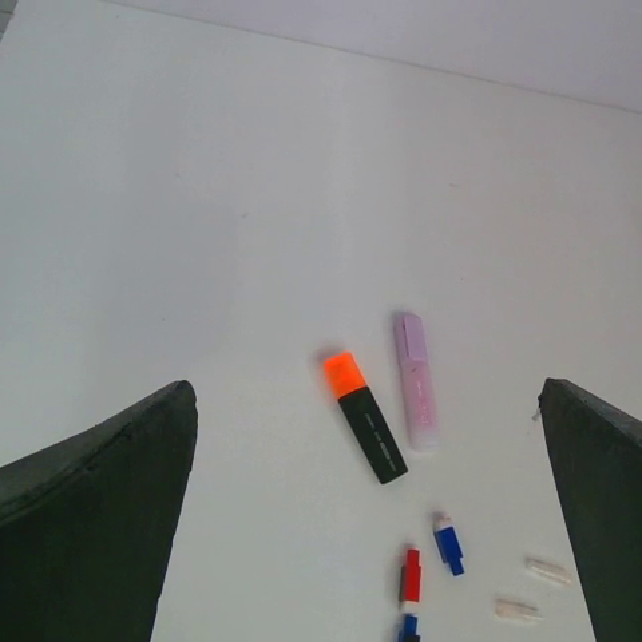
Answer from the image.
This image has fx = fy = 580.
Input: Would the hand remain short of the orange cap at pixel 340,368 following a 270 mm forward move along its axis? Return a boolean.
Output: False
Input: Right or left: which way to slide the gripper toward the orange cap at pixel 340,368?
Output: Left.
